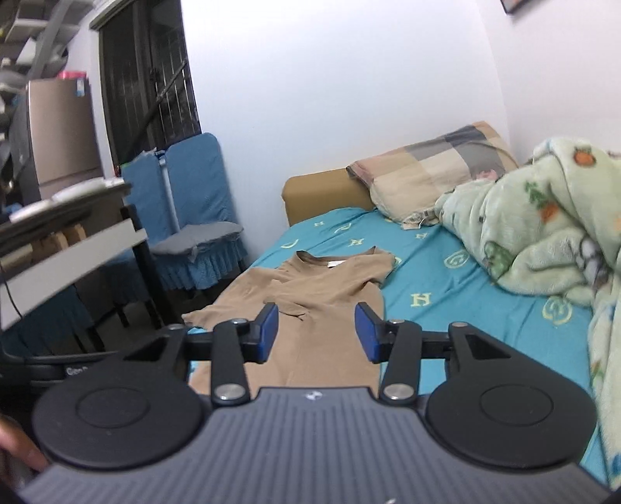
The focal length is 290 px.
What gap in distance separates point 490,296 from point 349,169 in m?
0.816

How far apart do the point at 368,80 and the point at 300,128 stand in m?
0.394

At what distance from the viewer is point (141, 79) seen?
1.441 metres

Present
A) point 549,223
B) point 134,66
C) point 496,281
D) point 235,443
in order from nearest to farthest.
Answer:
point 235,443, point 549,223, point 496,281, point 134,66

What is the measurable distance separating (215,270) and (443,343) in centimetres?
124.1

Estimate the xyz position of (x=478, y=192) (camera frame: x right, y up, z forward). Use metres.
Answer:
(0.393, 0.113, 0.606)

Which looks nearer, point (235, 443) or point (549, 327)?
point (235, 443)

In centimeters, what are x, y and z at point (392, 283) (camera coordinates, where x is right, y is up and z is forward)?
(16.2, -9.3, 58.6)

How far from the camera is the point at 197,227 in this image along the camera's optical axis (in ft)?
4.641

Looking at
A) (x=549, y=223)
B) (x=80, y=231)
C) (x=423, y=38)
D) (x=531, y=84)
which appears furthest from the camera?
(x=423, y=38)

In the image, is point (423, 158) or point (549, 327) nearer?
point (549, 327)

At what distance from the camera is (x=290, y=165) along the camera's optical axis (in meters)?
1.358

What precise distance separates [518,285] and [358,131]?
1.012 meters

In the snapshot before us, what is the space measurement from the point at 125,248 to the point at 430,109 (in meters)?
1.335

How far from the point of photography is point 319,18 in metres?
1.081

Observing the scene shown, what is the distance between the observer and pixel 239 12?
1124mm

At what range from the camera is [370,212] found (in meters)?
1.126

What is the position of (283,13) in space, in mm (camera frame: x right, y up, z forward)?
(-158, 1130, 1097)

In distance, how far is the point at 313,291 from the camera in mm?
597

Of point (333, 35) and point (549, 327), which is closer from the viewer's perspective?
point (549, 327)

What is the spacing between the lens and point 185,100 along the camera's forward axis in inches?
57.19

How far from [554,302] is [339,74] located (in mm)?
1226

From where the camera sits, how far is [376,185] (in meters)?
1.019
